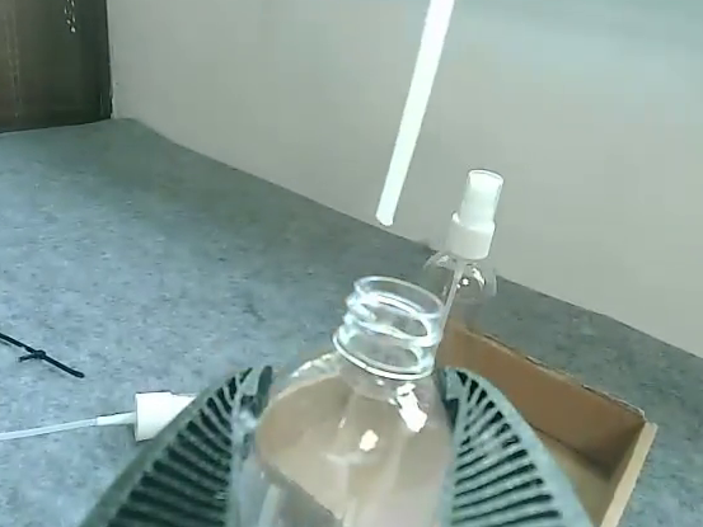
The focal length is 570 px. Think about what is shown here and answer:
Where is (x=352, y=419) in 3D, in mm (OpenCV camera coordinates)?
(0, 30, 109)

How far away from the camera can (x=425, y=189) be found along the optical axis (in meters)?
0.514

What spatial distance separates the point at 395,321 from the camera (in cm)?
10.5

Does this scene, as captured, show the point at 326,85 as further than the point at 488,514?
Yes

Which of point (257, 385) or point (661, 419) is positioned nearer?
point (257, 385)

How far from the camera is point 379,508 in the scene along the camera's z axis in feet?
0.340

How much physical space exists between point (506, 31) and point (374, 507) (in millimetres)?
407

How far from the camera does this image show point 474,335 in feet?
1.112

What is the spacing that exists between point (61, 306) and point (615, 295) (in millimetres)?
401

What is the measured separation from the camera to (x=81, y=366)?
0.332 m

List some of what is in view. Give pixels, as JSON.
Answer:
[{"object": "clear plastic bottle", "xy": [356, 450]}]

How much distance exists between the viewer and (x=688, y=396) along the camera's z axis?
1.241 ft

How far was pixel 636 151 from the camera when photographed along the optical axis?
15.87 inches

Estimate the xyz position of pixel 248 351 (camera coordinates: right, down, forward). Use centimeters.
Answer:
(-6.5, 5.5, 36.2)

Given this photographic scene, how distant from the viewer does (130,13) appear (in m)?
0.658

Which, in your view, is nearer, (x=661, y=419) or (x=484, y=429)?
(x=484, y=429)

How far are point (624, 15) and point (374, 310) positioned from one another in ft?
1.212

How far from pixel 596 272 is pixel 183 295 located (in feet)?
1.033
